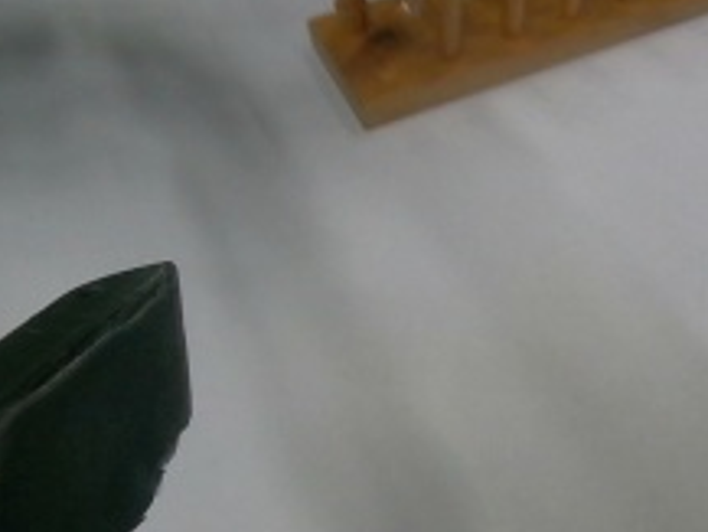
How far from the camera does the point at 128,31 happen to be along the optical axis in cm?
36.3

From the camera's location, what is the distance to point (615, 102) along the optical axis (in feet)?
0.948

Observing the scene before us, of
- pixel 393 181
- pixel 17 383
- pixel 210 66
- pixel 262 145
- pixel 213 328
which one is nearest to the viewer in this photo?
pixel 17 383

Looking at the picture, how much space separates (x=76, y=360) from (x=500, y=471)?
15.7 cm

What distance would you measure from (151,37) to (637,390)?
27.9 centimetres

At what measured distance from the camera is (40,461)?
66 mm

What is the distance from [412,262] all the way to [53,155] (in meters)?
0.162

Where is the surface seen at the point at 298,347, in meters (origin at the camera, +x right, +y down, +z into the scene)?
(-0.017, 0.027, 0.238)

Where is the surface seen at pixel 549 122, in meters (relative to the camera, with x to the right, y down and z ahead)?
(0.082, -0.060, 0.287)

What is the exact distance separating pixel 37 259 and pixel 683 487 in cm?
23.5

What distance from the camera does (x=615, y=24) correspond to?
0.302 meters

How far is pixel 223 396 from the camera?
231mm

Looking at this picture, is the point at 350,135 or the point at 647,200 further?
the point at 350,135

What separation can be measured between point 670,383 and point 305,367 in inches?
4.56

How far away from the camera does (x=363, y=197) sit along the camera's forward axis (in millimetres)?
275

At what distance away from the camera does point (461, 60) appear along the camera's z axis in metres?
0.295

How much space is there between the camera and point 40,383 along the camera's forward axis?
67mm

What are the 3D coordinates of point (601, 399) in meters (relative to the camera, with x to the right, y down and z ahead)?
(0.076, 0.041, 0.210)

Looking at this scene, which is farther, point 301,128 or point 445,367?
point 301,128

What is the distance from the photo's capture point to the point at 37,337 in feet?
0.245

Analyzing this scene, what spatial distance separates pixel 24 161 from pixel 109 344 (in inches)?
10.54

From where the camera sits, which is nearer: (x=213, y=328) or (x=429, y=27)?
(x=213, y=328)

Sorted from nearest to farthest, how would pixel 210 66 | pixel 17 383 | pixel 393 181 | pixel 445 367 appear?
pixel 17 383, pixel 445 367, pixel 393 181, pixel 210 66
